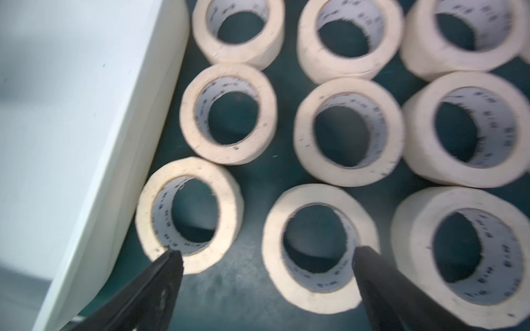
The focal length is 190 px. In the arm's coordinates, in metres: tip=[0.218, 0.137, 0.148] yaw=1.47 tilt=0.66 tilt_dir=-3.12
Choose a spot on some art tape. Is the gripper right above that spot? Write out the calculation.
Art tape: at (305, 137)
Going straight down, the gripper lands at: (273, 231)
Gap right in the picture ≈ 0.037 m
Gap up in the picture ≈ 0.097 m
Picture right, in the arm's axes = (cos(yaw), sin(yaw)) = (cos(1.47), sin(1.47)) = (0.101, 0.995)
Picture up, in the arm's axes = (-sin(yaw), cos(yaw)) = (-0.995, 0.101)
Move = gap right × picture right + gap up × picture up = 0.037 × (0.101, 0.995) + 0.097 × (-0.995, 0.101) = (-0.093, 0.047) m
New position = tip + move = (0.218, 0.137) + (-0.093, 0.047) = (0.125, 0.184) m
Distance to move = √((-0.093)² + 0.047²) = 0.104 m
Lined up (within 0.02 m)? 0.104 ≥ 0.02, so no
